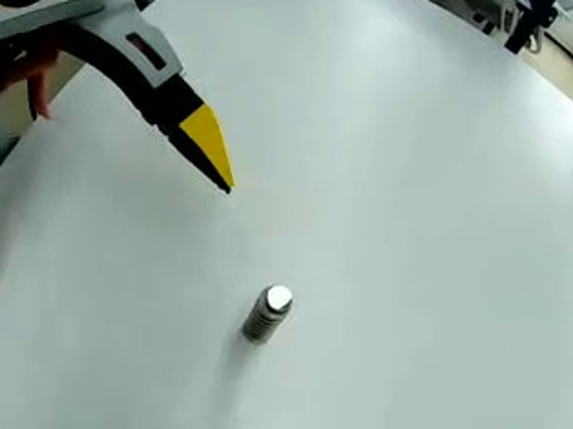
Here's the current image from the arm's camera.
(1) What's the distance between the surface at x=488, y=75 and the surface at x=283, y=77 in centimetres?
Solution: 33.7 cm
(2) How far is the surface at x=510, y=203 from me, looking through this camera in centimetres?
Solution: 34.8 cm
(3) What distance is the surface at x=488, y=75 from the camera at in centimetres?
Solution: 48.5 cm
(4) distance from camera to the surface at x=283, y=77 in centimetres?
Solution: 34.4 cm
(5) Work out how far the surface at x=316, y=176 is from the camera's viewpoint. Measure in centimetres.
Solution: 29.0 cm
(6) How far back from the lens is the surface at x=207, y=300 in centimetres?
Solution: 22.0 cm
